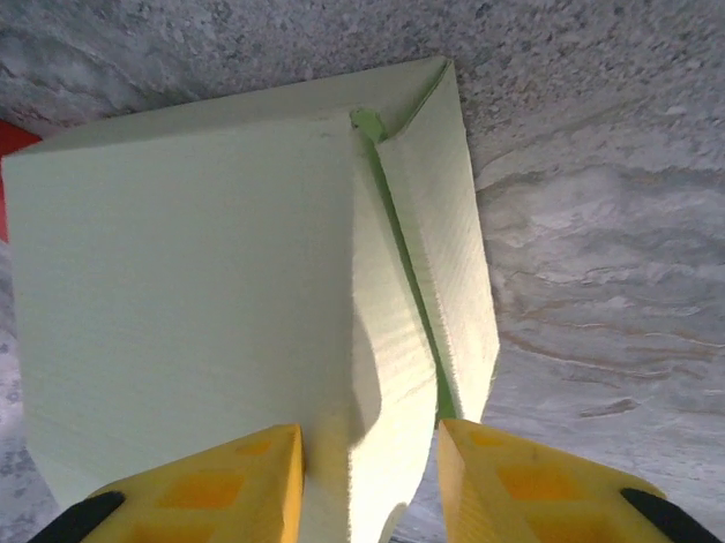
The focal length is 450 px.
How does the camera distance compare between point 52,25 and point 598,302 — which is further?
point 52,25

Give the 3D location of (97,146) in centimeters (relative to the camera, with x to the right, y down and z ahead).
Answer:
(-7.2, -3.4, 12.1)

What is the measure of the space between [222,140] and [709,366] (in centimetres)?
15.0

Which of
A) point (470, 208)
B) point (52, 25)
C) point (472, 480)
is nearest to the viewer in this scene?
point (472, 480)

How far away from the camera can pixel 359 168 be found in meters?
0.08

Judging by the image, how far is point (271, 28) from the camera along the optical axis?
0.12 m

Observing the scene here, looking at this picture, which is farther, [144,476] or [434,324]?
[434,324]

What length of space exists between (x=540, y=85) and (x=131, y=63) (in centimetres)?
13.5

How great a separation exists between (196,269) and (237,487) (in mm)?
54

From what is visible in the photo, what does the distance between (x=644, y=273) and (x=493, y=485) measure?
0.09 m

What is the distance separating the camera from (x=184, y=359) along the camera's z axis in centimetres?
11.4

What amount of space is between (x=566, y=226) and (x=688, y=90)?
0.138ft

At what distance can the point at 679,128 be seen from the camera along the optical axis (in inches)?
3.75

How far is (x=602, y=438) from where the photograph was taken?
0.18m

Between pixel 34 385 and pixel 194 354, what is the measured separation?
0.311 ft

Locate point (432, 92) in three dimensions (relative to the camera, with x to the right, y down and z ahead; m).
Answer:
(0.015, -0.038, 0.096)

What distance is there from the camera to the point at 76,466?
0.15 meters

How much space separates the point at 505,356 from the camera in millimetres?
172

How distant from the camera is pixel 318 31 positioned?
117mm

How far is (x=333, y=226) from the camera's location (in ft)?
0.28

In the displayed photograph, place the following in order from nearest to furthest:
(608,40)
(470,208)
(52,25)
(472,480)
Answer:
(472,480) → (608,40) → (470,208) → (52,25)

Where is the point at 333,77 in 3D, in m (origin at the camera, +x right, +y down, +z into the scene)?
(-0.008, -0.052, 0.120)

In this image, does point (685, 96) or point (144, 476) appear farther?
point (685, 96)
